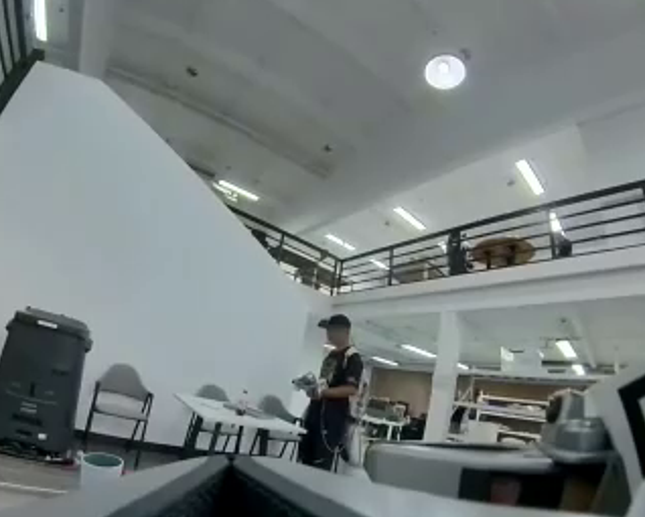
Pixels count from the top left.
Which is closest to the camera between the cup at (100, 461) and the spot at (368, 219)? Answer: the cup at (100, 461)
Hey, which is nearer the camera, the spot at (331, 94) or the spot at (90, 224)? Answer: the spot at (90, 224)
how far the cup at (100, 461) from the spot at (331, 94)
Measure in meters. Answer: 6.27 m
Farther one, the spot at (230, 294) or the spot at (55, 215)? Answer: the spot at (230, 294)
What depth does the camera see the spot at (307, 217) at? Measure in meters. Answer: 8.20 m
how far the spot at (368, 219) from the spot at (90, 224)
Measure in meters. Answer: 7.03 m
